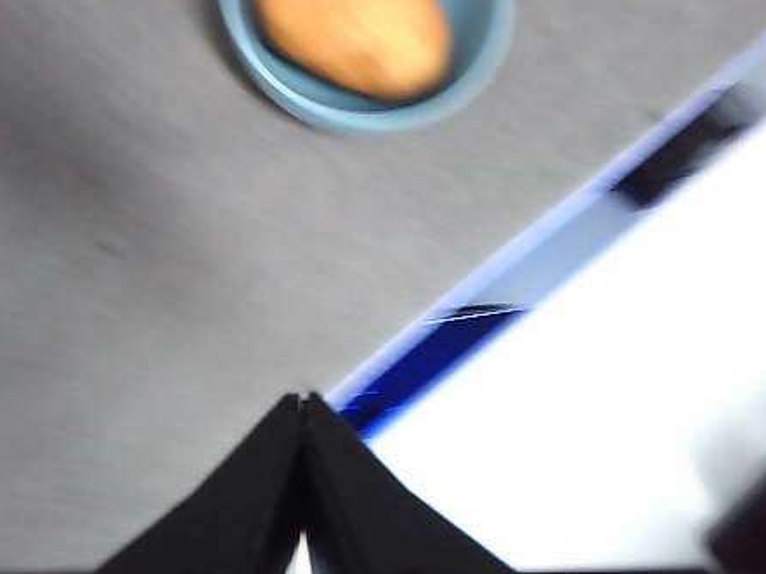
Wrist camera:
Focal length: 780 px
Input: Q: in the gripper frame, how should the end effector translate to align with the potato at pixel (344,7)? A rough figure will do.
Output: Right 2 cm; up 5 cm.
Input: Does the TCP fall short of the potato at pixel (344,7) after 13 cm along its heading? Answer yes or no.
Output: Yes.
